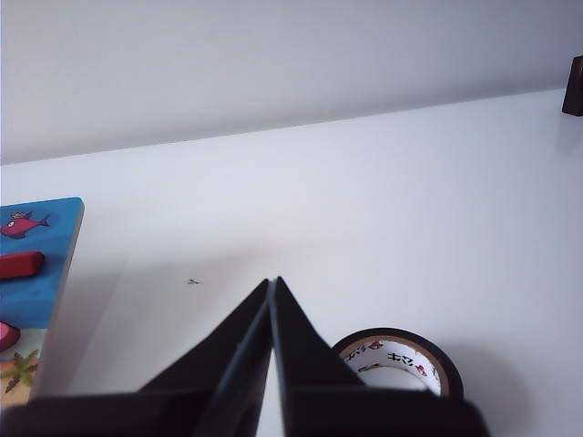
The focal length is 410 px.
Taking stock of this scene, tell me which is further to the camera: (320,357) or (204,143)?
(204,143)

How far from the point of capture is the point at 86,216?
1.277 feet

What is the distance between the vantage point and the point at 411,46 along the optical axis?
0.516m

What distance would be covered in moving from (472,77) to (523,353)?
16.94 inches

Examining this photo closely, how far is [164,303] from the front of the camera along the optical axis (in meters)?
0.277

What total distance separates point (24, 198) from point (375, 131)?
392 mm

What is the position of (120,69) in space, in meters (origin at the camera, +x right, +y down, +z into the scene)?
(-0.210, -0.176, 0.497)

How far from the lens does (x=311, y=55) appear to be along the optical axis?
0.510 metres

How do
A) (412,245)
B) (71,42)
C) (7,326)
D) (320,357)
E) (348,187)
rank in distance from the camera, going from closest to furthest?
1. (320,357)
2. (7,326)
3. (412,245)
4. (348,187)
5. (71,42)

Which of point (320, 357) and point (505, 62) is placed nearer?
point (320, 357)

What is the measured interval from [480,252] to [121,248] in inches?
10.72

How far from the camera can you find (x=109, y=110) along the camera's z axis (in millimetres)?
521

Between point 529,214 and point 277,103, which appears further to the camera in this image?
point 277,103

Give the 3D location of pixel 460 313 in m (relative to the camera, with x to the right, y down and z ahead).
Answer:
(0.095, 0.056, 0.242)

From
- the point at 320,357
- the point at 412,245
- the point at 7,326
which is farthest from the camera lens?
the point at 412,245

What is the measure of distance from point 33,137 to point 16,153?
3.4cm

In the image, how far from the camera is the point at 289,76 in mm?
521

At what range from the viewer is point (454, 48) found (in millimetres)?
523

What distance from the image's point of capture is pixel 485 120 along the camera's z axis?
1.563ft

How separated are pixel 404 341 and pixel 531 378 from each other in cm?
6.4

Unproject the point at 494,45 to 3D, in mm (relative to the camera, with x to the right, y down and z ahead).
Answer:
(249, -216, 526)

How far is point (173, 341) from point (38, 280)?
84mm

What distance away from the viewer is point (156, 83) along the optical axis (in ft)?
1.672
